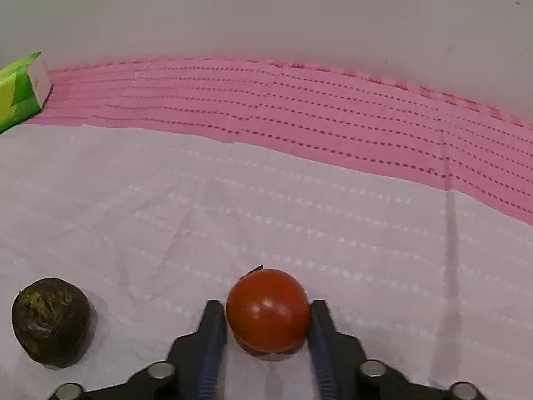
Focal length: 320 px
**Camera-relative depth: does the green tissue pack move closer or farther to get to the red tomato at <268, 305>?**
Closer

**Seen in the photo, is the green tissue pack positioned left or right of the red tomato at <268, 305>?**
Left

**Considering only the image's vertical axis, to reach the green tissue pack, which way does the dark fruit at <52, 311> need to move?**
Up

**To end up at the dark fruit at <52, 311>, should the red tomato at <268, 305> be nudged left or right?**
Left

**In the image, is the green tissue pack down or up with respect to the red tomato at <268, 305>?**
Up

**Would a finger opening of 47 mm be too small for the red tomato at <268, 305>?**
No

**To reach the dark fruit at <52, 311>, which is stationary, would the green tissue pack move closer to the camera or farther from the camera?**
Closer

